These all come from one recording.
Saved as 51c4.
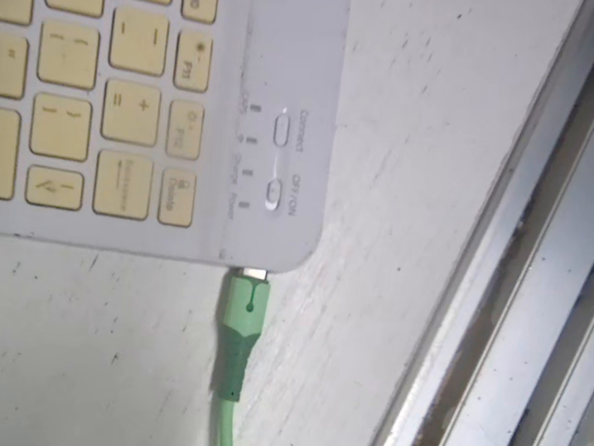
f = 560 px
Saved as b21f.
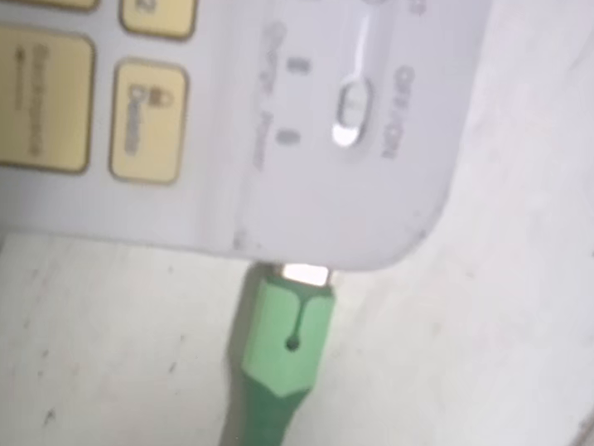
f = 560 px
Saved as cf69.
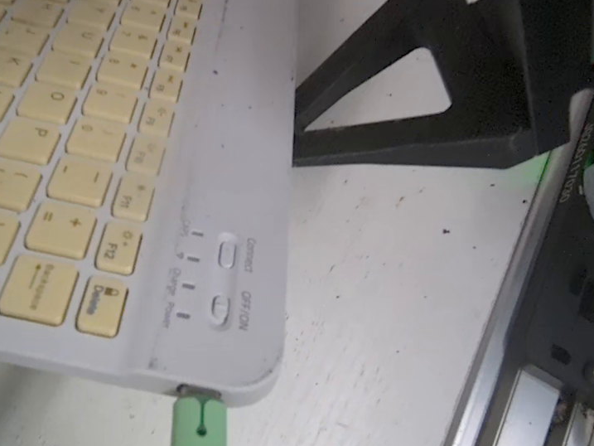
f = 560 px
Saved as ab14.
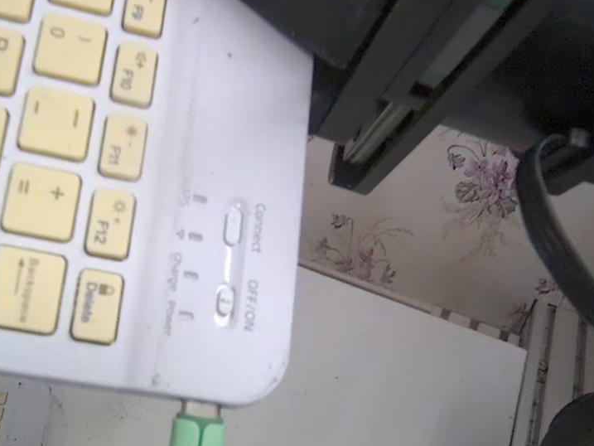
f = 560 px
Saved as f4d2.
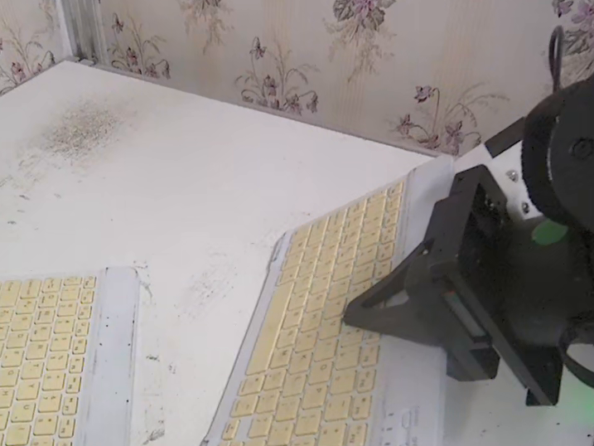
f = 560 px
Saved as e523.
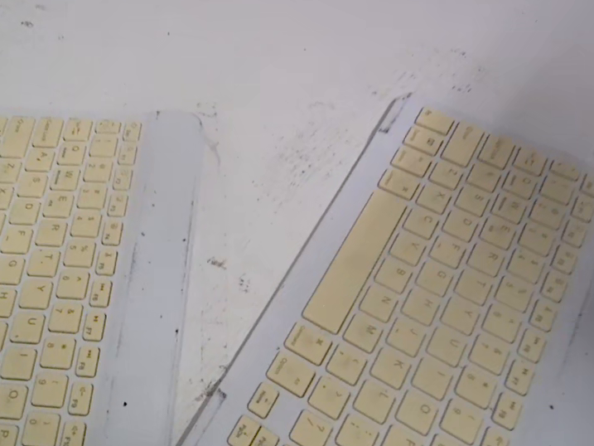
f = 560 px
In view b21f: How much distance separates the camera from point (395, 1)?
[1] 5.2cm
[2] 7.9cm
[2]
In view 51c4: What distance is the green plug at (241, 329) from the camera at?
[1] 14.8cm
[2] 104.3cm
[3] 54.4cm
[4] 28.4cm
[1]
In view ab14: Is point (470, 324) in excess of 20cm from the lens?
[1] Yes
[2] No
[1]
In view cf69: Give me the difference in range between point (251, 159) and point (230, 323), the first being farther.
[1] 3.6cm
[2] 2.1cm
[1]
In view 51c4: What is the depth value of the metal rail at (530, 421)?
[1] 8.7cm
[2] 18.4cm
[2]
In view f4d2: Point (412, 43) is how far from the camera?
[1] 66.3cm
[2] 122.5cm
[1]
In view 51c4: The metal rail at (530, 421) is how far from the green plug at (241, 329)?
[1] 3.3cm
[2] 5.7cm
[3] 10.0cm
[3]
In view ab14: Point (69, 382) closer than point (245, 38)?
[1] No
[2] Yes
[2]
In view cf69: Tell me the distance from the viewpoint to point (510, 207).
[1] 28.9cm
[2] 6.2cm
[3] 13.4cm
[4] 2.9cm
[1]
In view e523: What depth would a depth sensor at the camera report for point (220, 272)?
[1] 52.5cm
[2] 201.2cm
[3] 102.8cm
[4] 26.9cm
[4]
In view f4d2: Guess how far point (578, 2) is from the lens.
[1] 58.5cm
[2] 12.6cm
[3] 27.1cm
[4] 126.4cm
[1]
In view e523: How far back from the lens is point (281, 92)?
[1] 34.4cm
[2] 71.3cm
[1]
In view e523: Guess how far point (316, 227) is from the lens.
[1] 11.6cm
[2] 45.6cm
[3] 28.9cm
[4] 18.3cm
[3]
